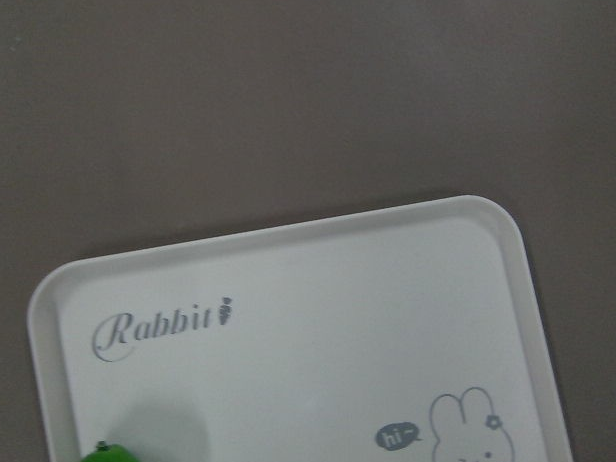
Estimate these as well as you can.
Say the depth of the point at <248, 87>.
0.305 m
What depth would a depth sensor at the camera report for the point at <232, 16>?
0.308 m
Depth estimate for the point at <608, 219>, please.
0.319 m
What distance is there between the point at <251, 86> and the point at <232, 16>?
0.049 m
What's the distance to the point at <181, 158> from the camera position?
0.297 m
